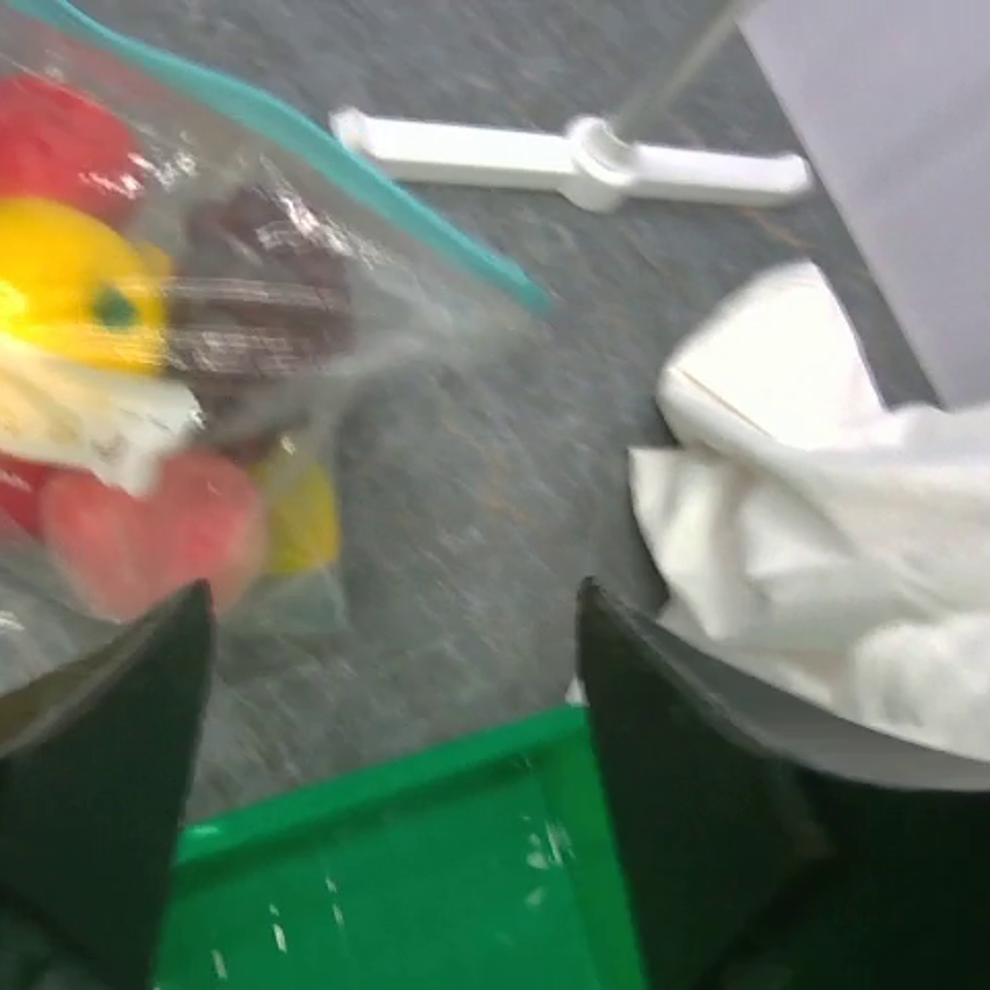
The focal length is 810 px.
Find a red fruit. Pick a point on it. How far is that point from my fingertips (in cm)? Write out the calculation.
Where the fingertips would meet: pixel (394, 609), depth ≈ 14.9 cm
Red fruit: pixel (126, 551), depth ≈ 26.5 cm
Forward = object depth - fingertip depth = 26.5 - 14.9 = 11.6 cm
Right of the fingertips ≈ -8.9 cm
Down from the fingertips ≈ -0.3 cm
Total distance = √(forward² + right² + down²) = √(11.6² + (-8.9)² + (-0.3)²) = 14.6 cm
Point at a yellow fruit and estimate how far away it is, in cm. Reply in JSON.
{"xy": [34, 269], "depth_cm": 23.4}
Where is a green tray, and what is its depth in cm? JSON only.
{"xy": [456, 865], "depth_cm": 36.0}
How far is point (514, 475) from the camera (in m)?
0.446
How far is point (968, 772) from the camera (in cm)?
6.7
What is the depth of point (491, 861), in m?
0.367
